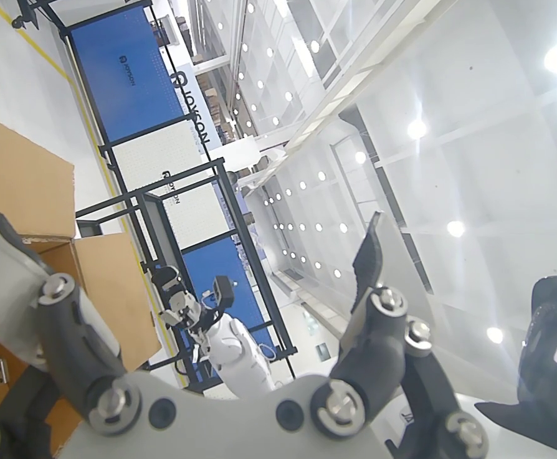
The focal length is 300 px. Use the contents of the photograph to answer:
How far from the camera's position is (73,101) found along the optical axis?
102.48 inches

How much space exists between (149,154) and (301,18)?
418.6 centimetres

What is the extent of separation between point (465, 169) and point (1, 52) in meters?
6.11

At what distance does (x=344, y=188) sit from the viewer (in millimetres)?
6652

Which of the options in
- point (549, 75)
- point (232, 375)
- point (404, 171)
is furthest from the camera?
point (404, 171)

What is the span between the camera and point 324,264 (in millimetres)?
6786

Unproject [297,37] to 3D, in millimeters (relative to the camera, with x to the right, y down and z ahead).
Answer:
(386, -3568, 5330)

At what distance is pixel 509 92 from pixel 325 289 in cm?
464.2

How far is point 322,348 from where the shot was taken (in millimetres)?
6389

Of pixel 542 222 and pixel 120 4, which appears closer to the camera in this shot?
pixel 120 4

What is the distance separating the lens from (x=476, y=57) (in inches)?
176.15

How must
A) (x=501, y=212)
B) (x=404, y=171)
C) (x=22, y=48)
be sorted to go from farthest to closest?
(x=404, y=171)
(x=501, y=212)
(x=22, y=48)

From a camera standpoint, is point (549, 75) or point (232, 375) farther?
point (549, 75)

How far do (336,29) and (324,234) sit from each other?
4005 millimetres

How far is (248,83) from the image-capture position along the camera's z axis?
596.3cm

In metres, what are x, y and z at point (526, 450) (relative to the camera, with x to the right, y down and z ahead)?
(0.322, 0.286, 0.420)

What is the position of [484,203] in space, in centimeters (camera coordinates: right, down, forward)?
(323.8, -41.3, 513.4)

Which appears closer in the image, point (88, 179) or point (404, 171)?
point (88, 179)

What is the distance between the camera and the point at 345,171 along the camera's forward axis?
6.37 meters

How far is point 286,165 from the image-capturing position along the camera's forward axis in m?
6.50

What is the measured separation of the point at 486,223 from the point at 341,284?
9.366ft

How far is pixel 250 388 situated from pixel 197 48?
19.600 feet

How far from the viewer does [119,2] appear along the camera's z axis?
2.85 metres
